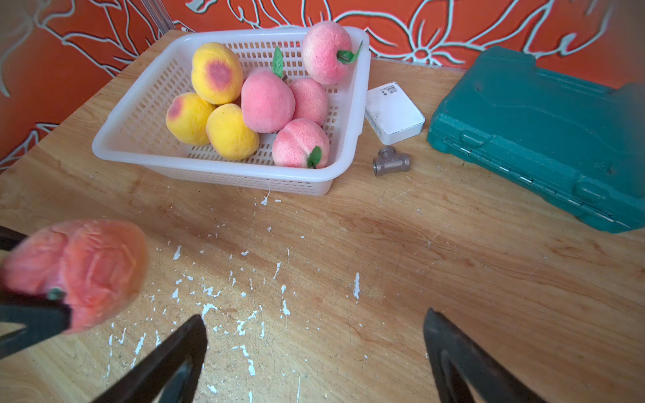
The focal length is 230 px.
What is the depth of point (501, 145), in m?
0.280
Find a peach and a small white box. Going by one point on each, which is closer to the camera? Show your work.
Peach: at (301, 136), depth ≈ 29.3 cm
Small white box: at (395, 118), depth ≈ 36.1 cm
Comparison: 29.3 < 36.1
Closer: peach
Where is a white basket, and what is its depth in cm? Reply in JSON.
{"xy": [133, 139], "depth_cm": 34.0}
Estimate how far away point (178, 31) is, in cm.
66.2
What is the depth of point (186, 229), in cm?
34.1
